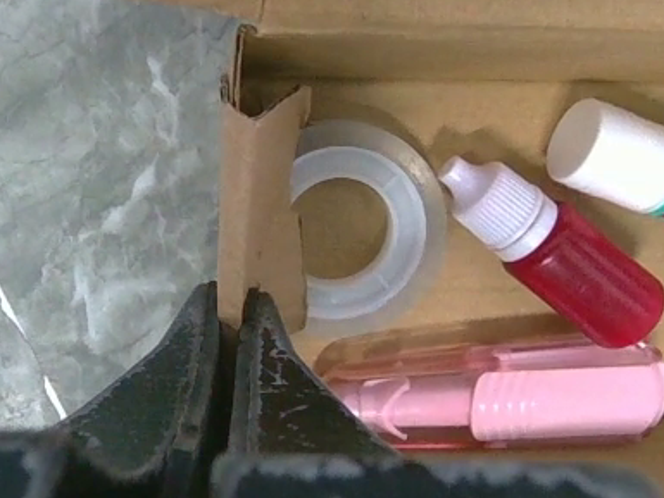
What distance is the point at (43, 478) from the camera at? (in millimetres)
34 mm, roughly.
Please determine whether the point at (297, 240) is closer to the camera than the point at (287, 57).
No.
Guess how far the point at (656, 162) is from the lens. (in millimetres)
The point at (656, 162) sits about 161 mm away.
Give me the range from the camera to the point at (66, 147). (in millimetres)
The camera is 161 mm from the point at (66, 147).
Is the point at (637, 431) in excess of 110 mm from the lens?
Yes.
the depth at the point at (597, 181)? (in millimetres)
About 163 mm from the camera.
